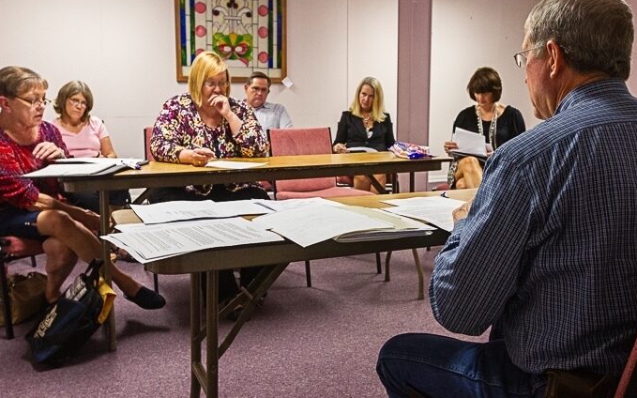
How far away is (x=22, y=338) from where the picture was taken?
7.86 feet

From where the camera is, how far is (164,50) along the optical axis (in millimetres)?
5543

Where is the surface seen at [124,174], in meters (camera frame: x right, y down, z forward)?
(-0.76, -0.10, 2.16)

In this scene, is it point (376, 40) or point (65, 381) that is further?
point (376, 40)

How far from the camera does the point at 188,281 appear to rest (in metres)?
3.19

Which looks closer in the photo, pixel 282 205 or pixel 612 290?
pixel 612 290

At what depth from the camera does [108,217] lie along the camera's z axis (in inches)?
85.4

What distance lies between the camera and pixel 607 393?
0.79m

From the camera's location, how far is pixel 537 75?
1003mm

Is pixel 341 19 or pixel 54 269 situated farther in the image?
pixel 341 19

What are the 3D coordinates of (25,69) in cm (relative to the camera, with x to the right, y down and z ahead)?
(-132, -58, 248)

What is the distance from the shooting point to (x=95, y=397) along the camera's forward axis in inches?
74.7

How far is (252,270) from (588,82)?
2.13 m

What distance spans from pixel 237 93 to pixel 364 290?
3565mm

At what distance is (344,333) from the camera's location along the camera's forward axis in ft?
8.06

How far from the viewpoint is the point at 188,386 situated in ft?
6.49

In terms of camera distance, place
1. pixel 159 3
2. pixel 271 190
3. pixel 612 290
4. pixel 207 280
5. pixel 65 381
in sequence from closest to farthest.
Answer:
pixel 612 290 < pixel 207 280 < pixel 65 381 < pixel 271 190 < pixel 159 3

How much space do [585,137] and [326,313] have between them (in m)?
2.03

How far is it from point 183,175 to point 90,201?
130 cm

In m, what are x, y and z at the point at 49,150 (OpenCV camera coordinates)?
(-1.19, -0.21, 2.44)

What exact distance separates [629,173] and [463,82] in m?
6.65

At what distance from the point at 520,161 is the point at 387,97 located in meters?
6.08

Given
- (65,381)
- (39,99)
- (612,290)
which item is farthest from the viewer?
(39,99)
